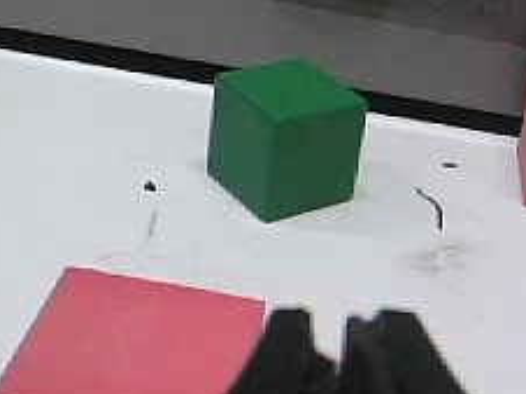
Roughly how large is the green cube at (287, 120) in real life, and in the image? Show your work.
True size ~ 7.1 cm
Endpoints: (278, 217), (294, 59)
Apparent size = sqrt((294 - 278)**2 + (217 - 59)**2) = 159 px
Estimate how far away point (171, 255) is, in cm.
44.8
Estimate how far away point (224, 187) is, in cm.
49.6
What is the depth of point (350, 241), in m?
0.476
